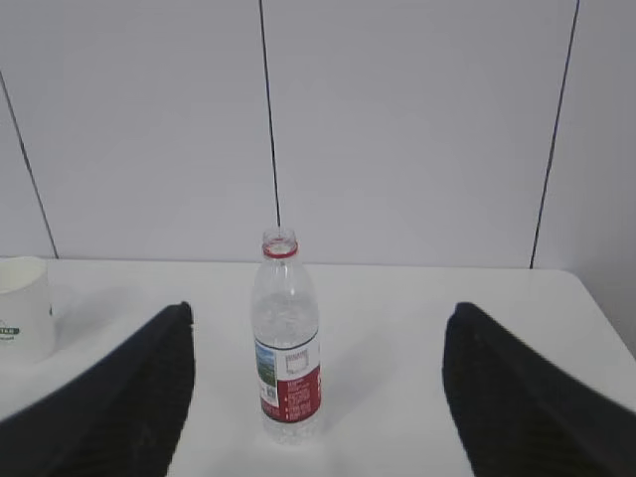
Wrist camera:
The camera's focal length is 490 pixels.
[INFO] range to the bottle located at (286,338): 17.3 in
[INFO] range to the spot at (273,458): 19.0 in
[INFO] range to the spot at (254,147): 28.5 in
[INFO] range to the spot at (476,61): 25.5 in
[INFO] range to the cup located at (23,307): 22.7 in
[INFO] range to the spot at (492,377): 3.6 in
